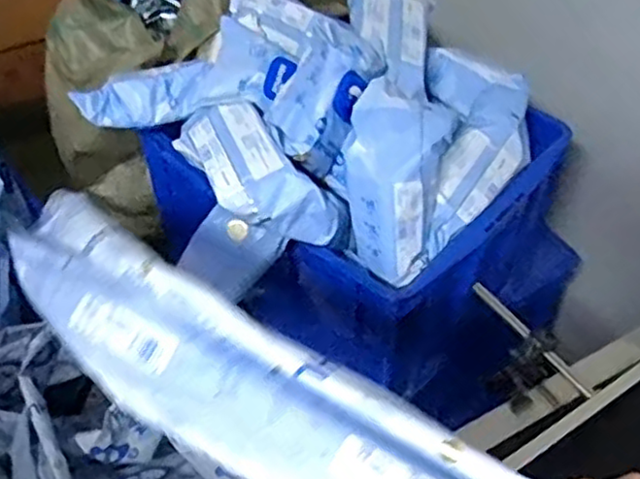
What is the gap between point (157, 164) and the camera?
1167mm

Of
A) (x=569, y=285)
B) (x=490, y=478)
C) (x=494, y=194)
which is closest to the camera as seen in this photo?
(x=490, y=478)

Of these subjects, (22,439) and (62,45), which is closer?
(22,439)

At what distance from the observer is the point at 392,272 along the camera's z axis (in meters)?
0.96

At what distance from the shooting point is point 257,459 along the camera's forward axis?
452 mm

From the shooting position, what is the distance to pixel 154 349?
507 millimetres

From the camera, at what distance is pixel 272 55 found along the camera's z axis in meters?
1.02

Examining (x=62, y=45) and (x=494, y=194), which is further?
(x=62, y=45)

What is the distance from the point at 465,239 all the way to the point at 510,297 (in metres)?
0.43

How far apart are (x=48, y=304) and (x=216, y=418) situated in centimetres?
23.4

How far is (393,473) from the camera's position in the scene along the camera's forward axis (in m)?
0.43

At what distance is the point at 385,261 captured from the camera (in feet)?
3.15

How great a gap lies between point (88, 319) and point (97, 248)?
7.0 cm

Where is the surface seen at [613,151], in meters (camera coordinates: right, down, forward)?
(0.557, -0.167, 1.336)

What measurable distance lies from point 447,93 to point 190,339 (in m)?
0.76

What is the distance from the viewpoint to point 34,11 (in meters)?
2.11

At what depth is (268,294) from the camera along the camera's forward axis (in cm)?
110.7

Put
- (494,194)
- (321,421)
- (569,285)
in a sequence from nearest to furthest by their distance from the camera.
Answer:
(321,421), (494,194), (569,285)

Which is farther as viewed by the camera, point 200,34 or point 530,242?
point 200,34

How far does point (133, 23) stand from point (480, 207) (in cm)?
94.5

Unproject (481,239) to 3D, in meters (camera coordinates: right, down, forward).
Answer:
(0.228, 0.001, 0.992)

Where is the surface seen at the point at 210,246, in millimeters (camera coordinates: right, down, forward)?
(-156, 10, 992)

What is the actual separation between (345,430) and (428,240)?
0.55 m
